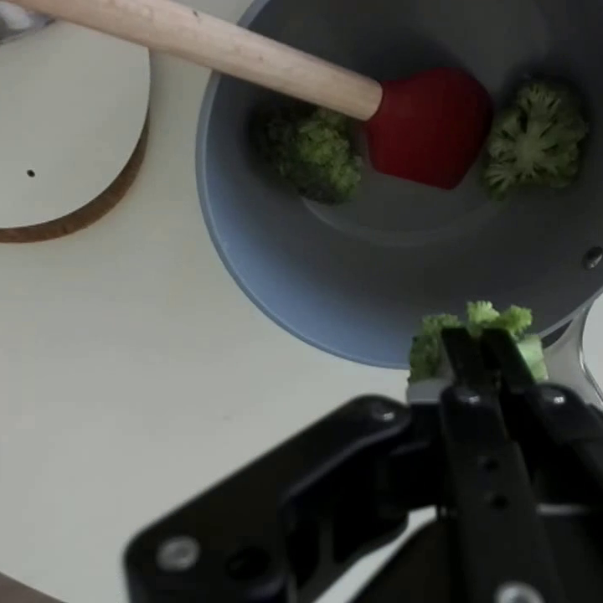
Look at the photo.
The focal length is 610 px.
Q: From the middle of the image, which direction, right or left, should a sideways sweep go so that it reaches the border having never met the broccoli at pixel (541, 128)?
A: left
Q: To blur out the broccoli for privacy, which half of the image can stay sharp, left or right?
A: left
